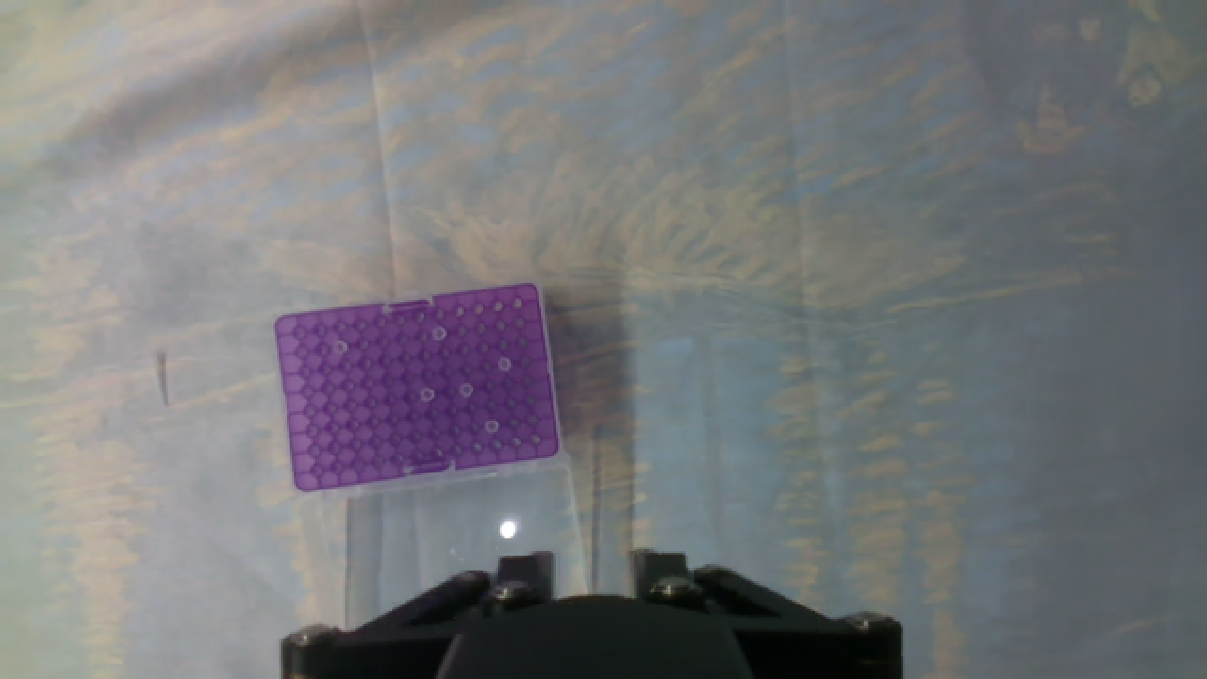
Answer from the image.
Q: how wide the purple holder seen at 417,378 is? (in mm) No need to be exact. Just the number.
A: 77
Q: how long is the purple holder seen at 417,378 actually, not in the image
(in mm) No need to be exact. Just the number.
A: 118
